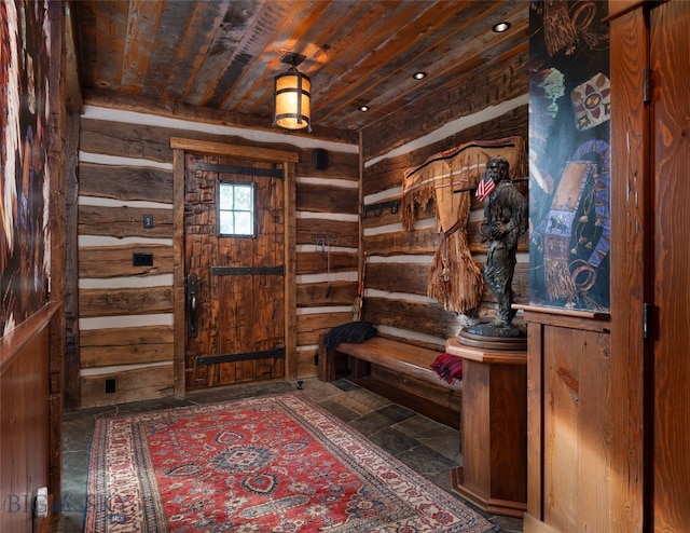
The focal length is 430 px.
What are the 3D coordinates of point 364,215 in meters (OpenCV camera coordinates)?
(0.23, -0.58, 4.94)

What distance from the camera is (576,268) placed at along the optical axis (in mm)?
1729

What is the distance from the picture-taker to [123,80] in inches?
141

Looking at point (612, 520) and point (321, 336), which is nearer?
point (612, 520)

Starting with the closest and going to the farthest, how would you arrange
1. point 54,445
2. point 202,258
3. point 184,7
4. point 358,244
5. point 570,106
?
1. point 570,106
2. point 54,445
3. point 184,7
4. point 202,258
5. point 358,244

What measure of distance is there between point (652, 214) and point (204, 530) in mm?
2246

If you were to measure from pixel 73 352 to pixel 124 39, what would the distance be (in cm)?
253

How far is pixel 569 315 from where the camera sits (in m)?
1.74

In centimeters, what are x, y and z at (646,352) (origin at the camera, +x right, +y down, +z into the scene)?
(101, 29, 146)

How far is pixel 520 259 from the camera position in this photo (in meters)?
3.08

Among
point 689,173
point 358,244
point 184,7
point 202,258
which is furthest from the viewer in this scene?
point 358,244

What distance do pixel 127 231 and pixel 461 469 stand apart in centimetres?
334

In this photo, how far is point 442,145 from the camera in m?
3.80

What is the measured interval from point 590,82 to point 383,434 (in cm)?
254

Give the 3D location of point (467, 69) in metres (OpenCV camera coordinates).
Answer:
(0.95, -1.52, 3.35)

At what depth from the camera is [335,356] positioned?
15.5 feet

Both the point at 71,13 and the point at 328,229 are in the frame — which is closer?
the point at 71,13

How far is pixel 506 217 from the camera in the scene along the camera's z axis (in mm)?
2328

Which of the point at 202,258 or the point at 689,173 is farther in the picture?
the point at 202,258

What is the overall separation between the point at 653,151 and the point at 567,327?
72cm

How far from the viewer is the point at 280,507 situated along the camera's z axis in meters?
2.19

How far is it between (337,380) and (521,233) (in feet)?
9.54

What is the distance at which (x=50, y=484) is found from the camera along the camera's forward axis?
2.02 meters
